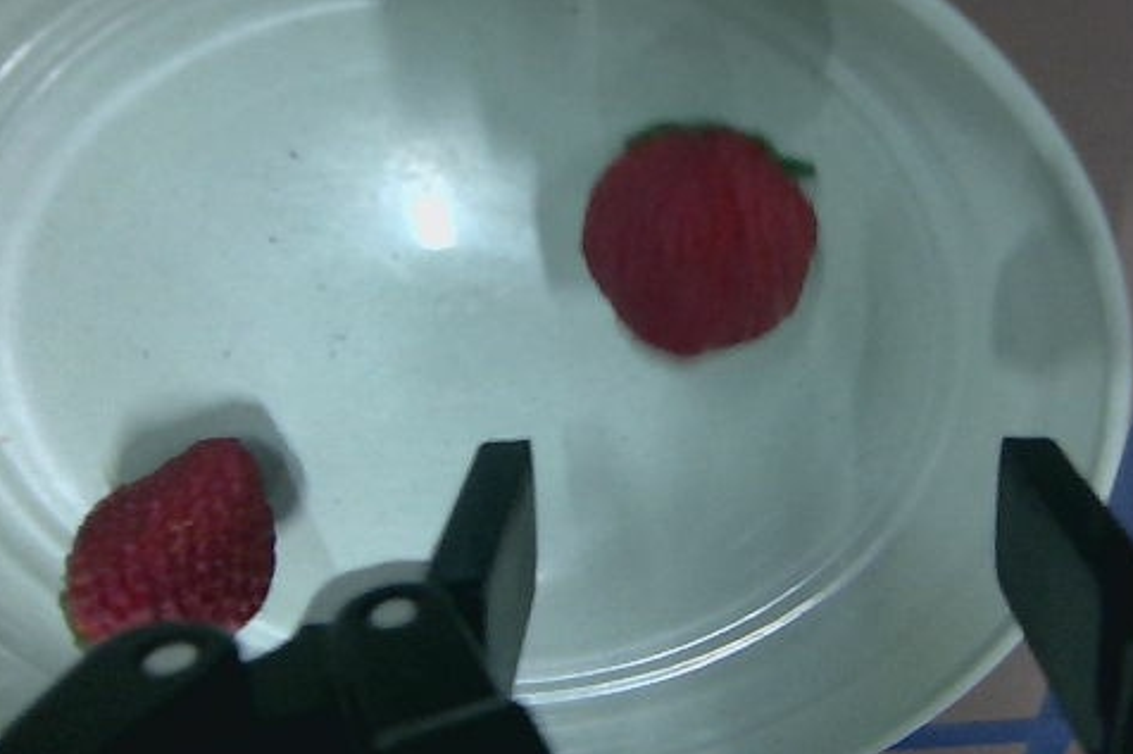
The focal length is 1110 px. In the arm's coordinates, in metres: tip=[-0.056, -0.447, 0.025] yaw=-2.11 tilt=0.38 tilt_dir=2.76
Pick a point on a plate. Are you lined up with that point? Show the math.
Plate: pixel (279, 82)
Spot straight below the gripper: (752, 384)
Offset right in the picture ≈ -0.061 m
Offset up in the picture ≈ 0.058 m
Picture right, in the arm's axes = (cos(yaw), sin(yaw)) = (cos(-2.11), sin(-2.11)) = (-0.513, -0.858)
Picture up, in the arm's axes = (-sin(yaw), cos(yaw)) = (0.858, -0.513)
Move = offset right × picture right + offset up × picture up = -0.061 × (-0.513, -0.858) + 0.058 × (0.858, -0.513) = (0.081, 0.023) m
Target = tip + move = (-0.056, -0.447) + (0.081, 0.023) = (0.025, -0.424) m
Distance to move = √(0.081² + 0.023²) = 0.084 m
Lined up (within 0.02 m)? 0.084 ≥ 0.02, so no
